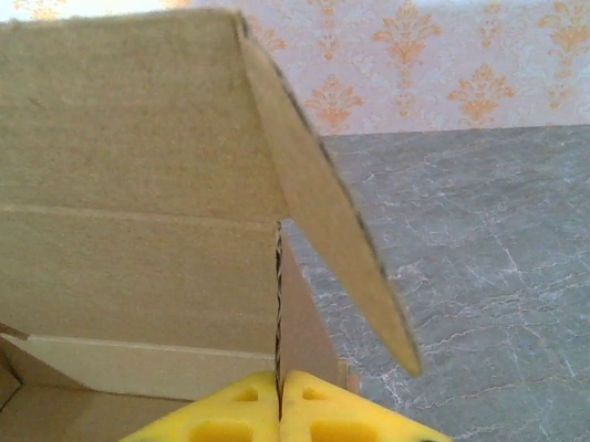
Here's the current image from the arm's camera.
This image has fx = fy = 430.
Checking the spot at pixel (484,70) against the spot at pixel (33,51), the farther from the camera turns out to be the spot at pixel (484,70).
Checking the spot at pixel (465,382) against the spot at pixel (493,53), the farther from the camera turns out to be the spot at pixel (493,53).
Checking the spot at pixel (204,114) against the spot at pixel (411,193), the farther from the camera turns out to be the spot at pixel (411,193).
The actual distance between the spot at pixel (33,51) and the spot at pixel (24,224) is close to 0.063 m.
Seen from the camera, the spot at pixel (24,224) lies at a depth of 0.108 m.
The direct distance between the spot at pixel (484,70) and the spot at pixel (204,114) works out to 0.419 m.
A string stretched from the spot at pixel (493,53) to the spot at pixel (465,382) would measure 0.315 m.
